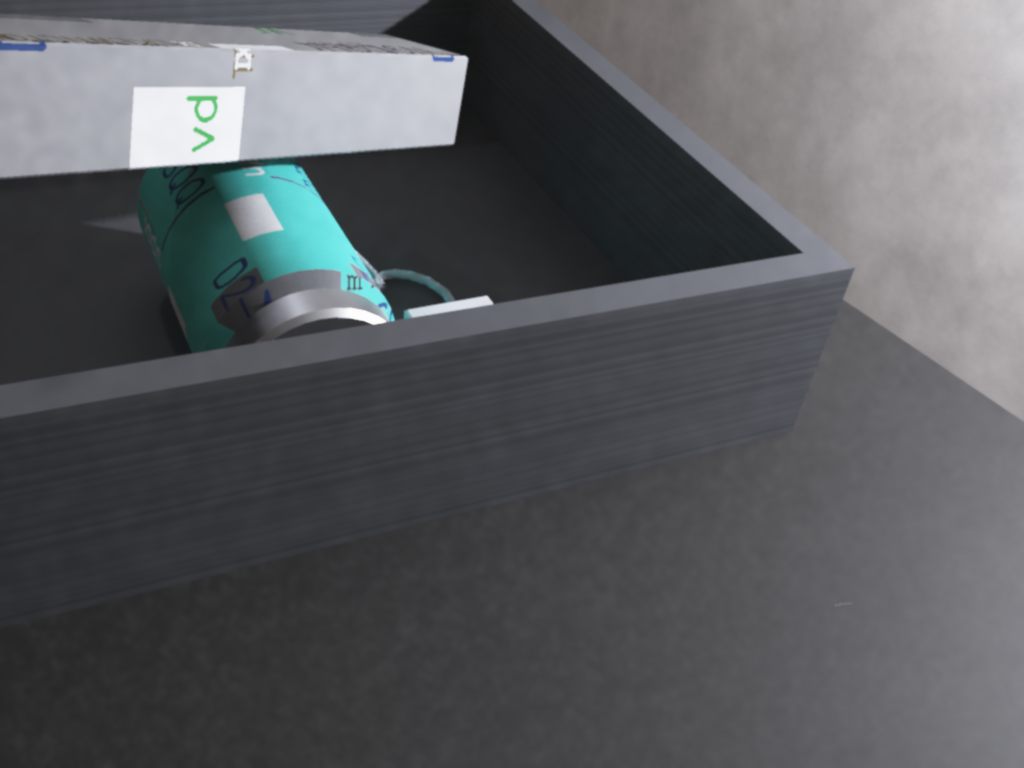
- the surface at (54, 30) / the surface at (769, 214) distance: 24.2 cm
- the surface at (993, 726) distance to camera: 32.9 cm
- the surface at (65, 184) range from camera: 48.8 cm
- depth to the surface at (54, 30): 31.3 cm
- distance from camera to the surface at (832, 361): 46.6 cm
- far object the surface at (445, 157) vs the surface at (769, 214): The surface at (445, 157)
- the surface at (336, 279) depth estimate: 35.0 cm
- Distance (the surface at (445, 157), the surface at (993, 726)): 35.9 cm
